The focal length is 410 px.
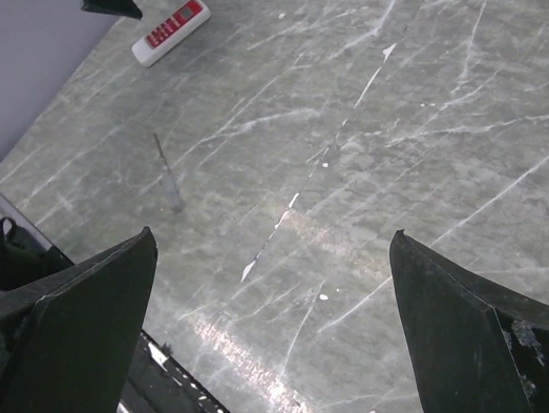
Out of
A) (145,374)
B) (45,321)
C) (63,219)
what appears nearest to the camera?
(45,321)

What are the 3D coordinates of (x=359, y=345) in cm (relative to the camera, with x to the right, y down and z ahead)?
(7.5, 12.2, 36.5)

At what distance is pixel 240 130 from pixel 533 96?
322 millimetres

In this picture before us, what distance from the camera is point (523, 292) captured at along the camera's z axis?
0.33 metres

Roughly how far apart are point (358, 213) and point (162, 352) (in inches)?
9.76

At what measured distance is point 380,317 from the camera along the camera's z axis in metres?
0.37

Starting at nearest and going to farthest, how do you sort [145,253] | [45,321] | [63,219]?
[45,321], [145,253], [63,219]

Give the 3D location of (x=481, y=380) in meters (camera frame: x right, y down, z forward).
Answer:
(0.040, 0.034, 0.080)

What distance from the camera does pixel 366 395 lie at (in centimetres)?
34.7

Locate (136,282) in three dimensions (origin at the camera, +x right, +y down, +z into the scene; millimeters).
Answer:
(-44, 24, 133)

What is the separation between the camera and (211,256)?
1.504 ft

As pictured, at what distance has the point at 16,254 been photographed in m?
0.49

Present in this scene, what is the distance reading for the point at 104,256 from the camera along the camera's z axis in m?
0.12

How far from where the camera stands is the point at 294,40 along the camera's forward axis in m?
0.54

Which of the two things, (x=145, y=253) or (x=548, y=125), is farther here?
(x=548, y=125)

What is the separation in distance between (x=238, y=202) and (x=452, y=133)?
9.44 inches

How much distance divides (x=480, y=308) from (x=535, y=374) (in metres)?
0.02

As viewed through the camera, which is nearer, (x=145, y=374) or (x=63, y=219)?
(x=145, y=374)

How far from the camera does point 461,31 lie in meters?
0.45

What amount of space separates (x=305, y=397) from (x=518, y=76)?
1.226 ft

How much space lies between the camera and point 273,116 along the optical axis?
50.4 cm

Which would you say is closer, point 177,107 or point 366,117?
point 366,117

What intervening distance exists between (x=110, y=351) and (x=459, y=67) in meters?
0.45
